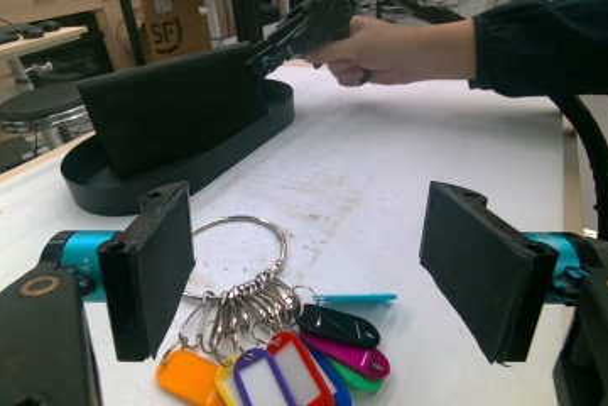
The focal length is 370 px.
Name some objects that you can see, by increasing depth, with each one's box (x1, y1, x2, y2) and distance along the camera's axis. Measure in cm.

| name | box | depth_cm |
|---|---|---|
| colorful plastic key tag | [267, 330, 334, 406] | 17.3 |
| colorful plastic key tag | [321, 355, 383, 392] | 17.5 |
| colorful plastic key tag | [233, 348, 296, 406] | 17.6 |
| colorful plastic key tag | [214, 354, 243, 406] | 17.7 |
| colorful plastic key tag | [301, 330, 390, 379] | 18.1 |
| colorful plastic key tag | [155, 348, 225, 406] | 18.7 |
| colorful plastic key tag | [296, 304, 380, 348] | 19.3 |
| colorful plastic key tag | [312, 293, 397, 303] | 20.9 |
| metal key ring | [182, 215, 287, 301] | 24.5 |
| black oval tray | [61, 80, 294, 217] | 39.0 |
| black rectangular case | [78, 42, 269, 176] | 39.4 |
| cardboard box | [142, 0, 211, 61] | 245.8 |

